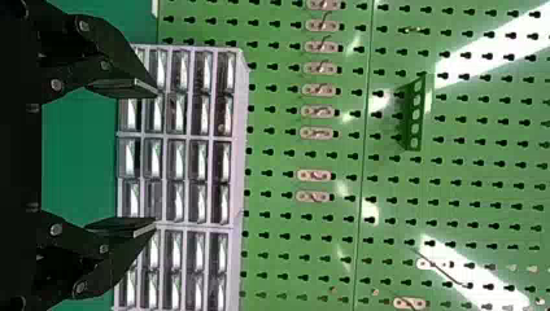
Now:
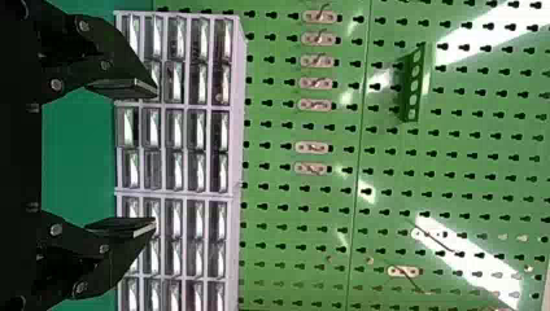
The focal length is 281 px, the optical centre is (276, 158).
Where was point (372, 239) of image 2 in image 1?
[377, 269]
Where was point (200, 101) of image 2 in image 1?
[202, 132]
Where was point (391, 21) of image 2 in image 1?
[391, 51]
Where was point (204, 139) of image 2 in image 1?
[205, 170]
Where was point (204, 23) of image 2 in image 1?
[207, 56]
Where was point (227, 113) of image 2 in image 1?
[229, 144]
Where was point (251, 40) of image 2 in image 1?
[253, 70]
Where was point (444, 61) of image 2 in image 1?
[444, 90]
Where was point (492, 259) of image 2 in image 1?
[501, 291]
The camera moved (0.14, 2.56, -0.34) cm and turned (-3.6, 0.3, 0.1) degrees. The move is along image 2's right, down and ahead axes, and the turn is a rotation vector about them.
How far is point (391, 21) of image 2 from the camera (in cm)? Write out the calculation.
Same point in image 1: (391, 51)
Lens distortion: small
Without the rotation = (391, 51) rotated by (3.6, -0.3, -0.1) degrees = (392, 30)
Shift in y = 30 - 21 = 9 px, too small to triangulate
Estimated depth ≈ 66.0 cm
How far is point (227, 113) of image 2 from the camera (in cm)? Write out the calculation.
Same point in image 1: (229, 144)
Lens distortion: small
Without the rotation = (229, 144) rotated by (3.6, -0.3, -0.1) degrees = (227, 126)
Shift in y = 126 - 113 = 13 px
Pixels from centre = 126 - 158 = -32 px
Depth = (focal length · move down - pixels from centre · move ahead) / shift = (281 · 2.56 - (-32) · (-0.34)) / 13 = (719.36 - 10.88) / 13 = 708.48 / 13 = 54.5 cm
